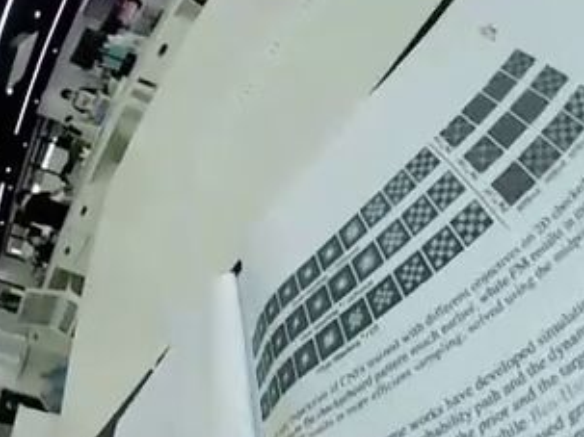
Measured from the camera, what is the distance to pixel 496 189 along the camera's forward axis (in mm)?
85

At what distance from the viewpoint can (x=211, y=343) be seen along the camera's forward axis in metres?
0.16

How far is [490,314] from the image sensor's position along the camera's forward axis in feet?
0.24

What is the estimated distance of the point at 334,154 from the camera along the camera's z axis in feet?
0.47

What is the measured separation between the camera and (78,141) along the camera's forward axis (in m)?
5.04

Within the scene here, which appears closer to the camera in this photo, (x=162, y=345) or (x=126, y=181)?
(x=162, y=345)

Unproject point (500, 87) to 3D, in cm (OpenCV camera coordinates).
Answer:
(5.7, -3.6, 9.4)

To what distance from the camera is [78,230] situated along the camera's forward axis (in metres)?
2.28

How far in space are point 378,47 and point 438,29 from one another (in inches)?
1.67

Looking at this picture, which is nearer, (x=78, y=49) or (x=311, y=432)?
(x=311, y=432)

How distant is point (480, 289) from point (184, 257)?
0.721ft

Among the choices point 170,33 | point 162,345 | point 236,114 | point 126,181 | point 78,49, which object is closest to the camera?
point 162,345

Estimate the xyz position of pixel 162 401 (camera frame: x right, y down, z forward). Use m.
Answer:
(-0.066, 0.097, 0.192)

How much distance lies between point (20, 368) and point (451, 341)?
13.844 ft

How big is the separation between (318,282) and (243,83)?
22.4 centimetres

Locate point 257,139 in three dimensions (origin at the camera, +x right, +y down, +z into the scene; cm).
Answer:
(-1.9, -4.7, 23.7)

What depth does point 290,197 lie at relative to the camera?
0.511 ft

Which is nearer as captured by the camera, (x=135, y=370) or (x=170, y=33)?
(x=135, y=370)

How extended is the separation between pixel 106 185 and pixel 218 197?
7.966 ft

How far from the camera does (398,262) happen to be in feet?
0.33

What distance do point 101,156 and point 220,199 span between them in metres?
2.47

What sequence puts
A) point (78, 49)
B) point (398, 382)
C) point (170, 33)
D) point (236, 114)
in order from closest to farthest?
1. point (398, 382)
2. point (236, 114)
3. point (170, 33)
4. point (78, 49)

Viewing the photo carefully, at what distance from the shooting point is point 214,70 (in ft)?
1.33
